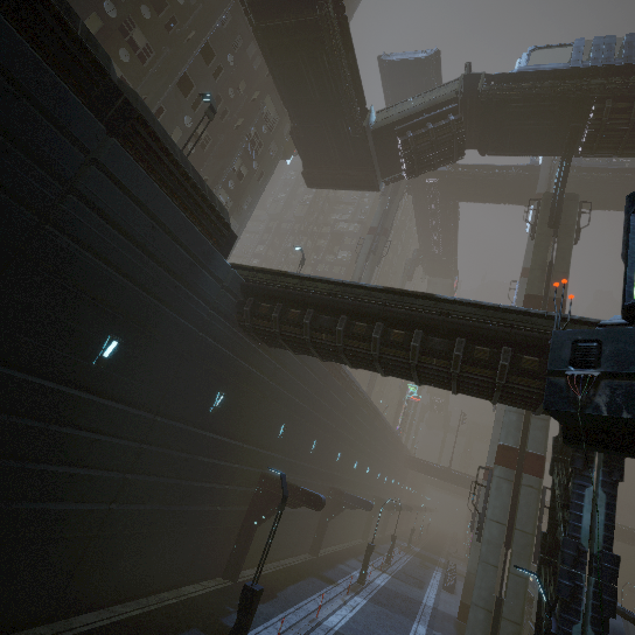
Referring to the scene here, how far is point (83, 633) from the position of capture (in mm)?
10744

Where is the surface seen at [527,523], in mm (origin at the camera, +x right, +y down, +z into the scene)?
(9819, 9636, 16836)

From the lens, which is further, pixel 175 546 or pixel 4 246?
pixel 175 546

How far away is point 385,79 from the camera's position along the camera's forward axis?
120 feet

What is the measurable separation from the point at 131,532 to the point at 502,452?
1662 centimetres

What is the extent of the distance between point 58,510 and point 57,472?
1.14 metres

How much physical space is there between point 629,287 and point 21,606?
1466 cm

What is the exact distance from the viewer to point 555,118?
21.9m

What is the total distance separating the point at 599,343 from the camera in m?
4.94

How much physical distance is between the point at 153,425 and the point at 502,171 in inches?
1712

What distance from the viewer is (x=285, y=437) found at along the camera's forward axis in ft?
71.1

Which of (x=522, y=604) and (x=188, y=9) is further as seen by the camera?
(x=188, y=9)

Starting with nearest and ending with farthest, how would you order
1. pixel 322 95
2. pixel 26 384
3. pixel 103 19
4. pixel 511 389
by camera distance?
1. pixel 26 384
2. pixel 511 389
3. pixel 103 19
4. pixel 322 95

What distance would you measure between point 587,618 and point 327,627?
1224 centimetres

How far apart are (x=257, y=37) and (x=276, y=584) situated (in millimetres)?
29709

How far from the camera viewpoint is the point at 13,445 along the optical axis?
9032 millimetres

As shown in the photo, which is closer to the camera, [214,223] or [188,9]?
[214,223]

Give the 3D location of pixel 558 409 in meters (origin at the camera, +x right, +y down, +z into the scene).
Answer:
(3.33, 1.27, 4.96)

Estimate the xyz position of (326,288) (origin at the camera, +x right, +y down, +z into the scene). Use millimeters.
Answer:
(364, -1055, 13927)

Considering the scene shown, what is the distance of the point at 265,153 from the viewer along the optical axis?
101 feet

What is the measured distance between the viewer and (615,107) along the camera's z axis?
770 inches

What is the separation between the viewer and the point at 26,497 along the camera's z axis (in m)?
9.49

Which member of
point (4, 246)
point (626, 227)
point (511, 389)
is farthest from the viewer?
point (511, 389)
